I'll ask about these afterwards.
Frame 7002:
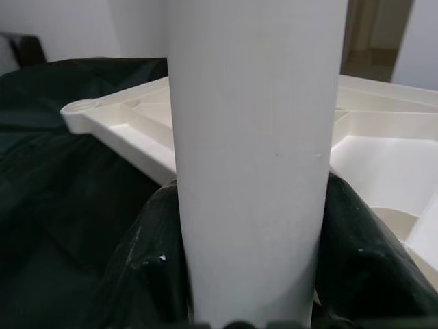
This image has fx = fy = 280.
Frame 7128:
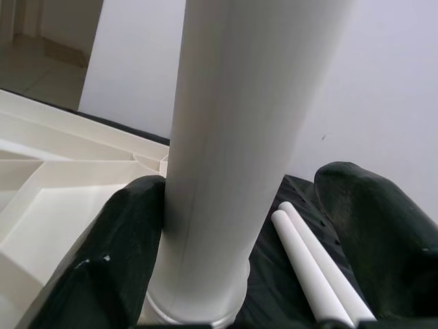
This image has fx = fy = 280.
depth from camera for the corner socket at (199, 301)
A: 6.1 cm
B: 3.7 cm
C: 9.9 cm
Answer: C
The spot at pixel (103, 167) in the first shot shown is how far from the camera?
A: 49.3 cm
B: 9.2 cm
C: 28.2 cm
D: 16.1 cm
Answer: C
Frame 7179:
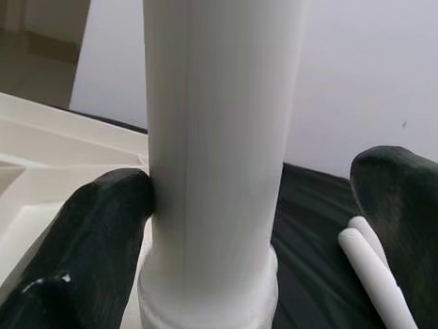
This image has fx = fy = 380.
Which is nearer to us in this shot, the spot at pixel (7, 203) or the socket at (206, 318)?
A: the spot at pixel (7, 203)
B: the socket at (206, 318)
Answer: B
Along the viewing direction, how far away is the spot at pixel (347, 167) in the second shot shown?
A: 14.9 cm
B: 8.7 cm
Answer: B
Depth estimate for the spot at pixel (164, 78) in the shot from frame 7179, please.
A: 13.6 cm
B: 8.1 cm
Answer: B
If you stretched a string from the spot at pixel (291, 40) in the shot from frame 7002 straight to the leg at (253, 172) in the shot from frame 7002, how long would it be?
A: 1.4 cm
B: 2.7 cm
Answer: B
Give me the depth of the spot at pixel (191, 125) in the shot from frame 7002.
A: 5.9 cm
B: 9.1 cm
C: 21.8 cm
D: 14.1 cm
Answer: A
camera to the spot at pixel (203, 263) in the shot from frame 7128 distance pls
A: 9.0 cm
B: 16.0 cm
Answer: A
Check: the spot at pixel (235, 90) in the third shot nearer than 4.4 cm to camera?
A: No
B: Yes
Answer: A
